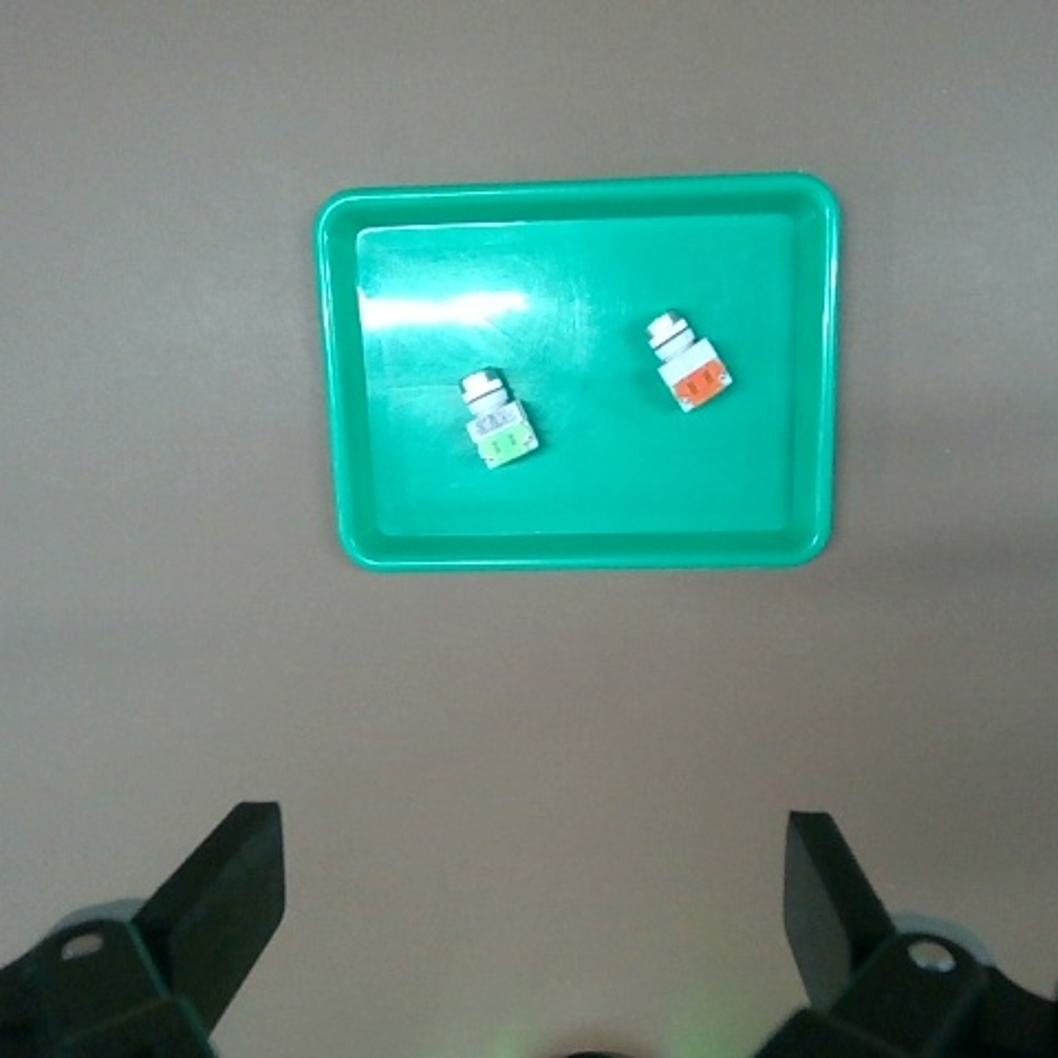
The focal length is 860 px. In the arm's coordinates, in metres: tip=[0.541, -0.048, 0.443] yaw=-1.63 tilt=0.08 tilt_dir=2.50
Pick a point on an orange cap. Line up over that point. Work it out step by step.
Orange cap: pixel (691, 366)
Spot straight below the gripper: (603, 526)
Gap right in the picture ≈ 0.060 m
Gap up in the picture ≈ 0.109 m
Picture right, in the arm's axes = (cos(yaw), sin(yaw)) = (cos(-1.63), sin(-1.63)) = (-0.059, -0.998)
Picture up, in the arm's axes = (-sin(yaw), cos(yaw)) = (0.998, -0.059)
Move = gap right × picture right + gap up × picture up = 0.060 × (-0.059, -0.998) + 0.109 × (0.998, -0.059) = (0.105, -0.066) m
Goal = tip + move = (0.541, -0.048) + (0.105, -0.066) = (0.646, -0.114) m
Length of the move = √(0.105² + (-0.066)²) = 0.124 m
Lined up already (within 0.02 m)? 0.124 ≥ 0.02, so no
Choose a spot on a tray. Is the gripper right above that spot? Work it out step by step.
Tray: pixel (583, 497)
Spot straight below the gripper: (603, 526)
Gap right in the picture ≈ -0.013 m
Gap up in the picture ≈ 0.021 m
Picture right, in the arm's axes = (cos(yaw), sin(yaw)) = (cos(-1.63), sin(-1.63)) = (-0.059, -0.998)
Picture up, in the arm's axes = (-sin(yaw), cos(yaw)) = (0.998, -0.059)
Move = gap right × picture right + gap up × picture up = -0.013 × (-0.059, -0.998) + 0.021 × (0.998, -0.059) = (0.022, 0.012) m
Goal = tip + move = (0.541, -0.048) + (0.022, 0.012) = (0.563, -0.036) m
Length of the move = √(0.022² + 0.012²) = 0.025 m
Lined up (within 0.02 m)? 0.025 ≥ 0.02, so no
